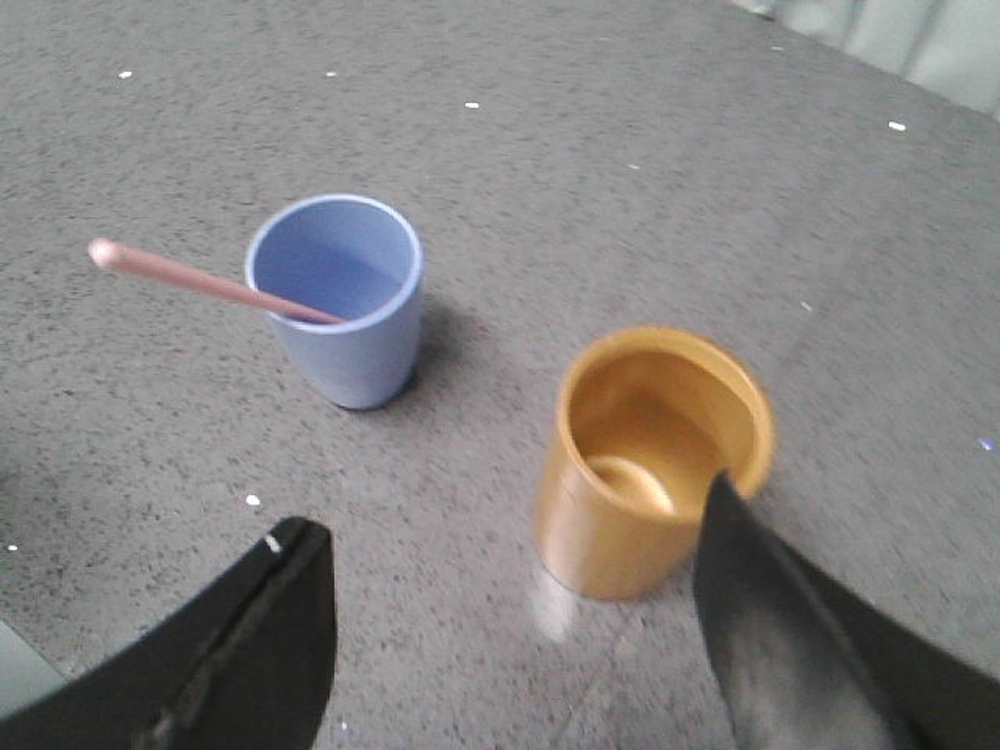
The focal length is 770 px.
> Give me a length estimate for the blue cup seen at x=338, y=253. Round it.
11 centimeters.
